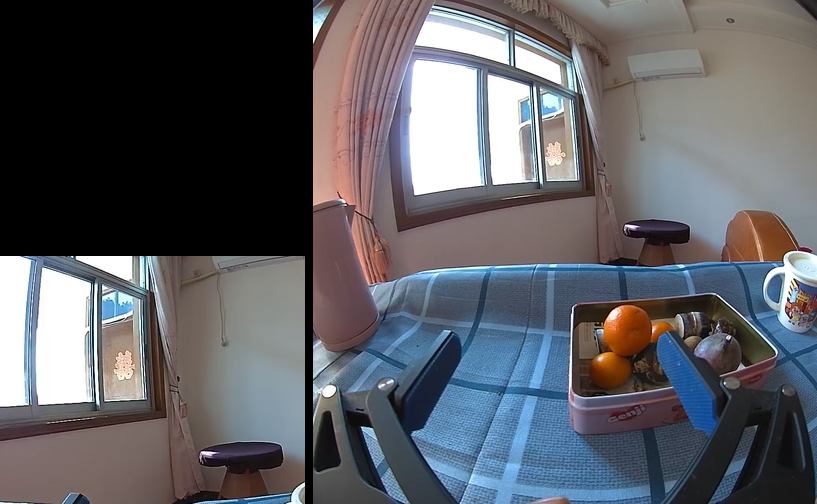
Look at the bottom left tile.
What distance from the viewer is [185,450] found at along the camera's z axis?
240.0 centimetres

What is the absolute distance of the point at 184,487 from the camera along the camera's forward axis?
2369mm

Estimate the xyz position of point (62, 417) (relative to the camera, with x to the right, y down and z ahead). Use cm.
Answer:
(-53.3, 20.6, 165.3)

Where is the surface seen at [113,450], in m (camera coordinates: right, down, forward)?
(-0.270, 0.465, 1.909)

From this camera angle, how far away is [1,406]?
1.355m

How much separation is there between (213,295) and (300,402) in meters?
1.247

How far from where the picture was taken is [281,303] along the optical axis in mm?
2269

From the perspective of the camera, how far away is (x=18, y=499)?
1.276 m

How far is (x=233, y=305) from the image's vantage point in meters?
2.511

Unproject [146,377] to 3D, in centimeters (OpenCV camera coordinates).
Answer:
(-5.0, -1.8, 243.1)

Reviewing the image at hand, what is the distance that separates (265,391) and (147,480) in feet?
3.973

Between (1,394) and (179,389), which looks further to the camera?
(179,389)

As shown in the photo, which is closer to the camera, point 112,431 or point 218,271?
point 112,431

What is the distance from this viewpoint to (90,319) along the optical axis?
2001mm

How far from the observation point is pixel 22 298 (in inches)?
60.90

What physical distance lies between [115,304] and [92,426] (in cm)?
99.3

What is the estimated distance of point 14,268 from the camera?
1506mm

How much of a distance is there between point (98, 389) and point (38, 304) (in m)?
0.702

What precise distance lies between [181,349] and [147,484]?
4.223 feet

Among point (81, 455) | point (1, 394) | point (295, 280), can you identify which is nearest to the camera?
point (1, 394)

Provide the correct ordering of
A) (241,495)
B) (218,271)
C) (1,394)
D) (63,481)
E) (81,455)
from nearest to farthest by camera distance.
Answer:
(1,394) < (63,481) < (81,455) < (241,495) < (218,271)

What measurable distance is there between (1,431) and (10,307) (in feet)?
2.237
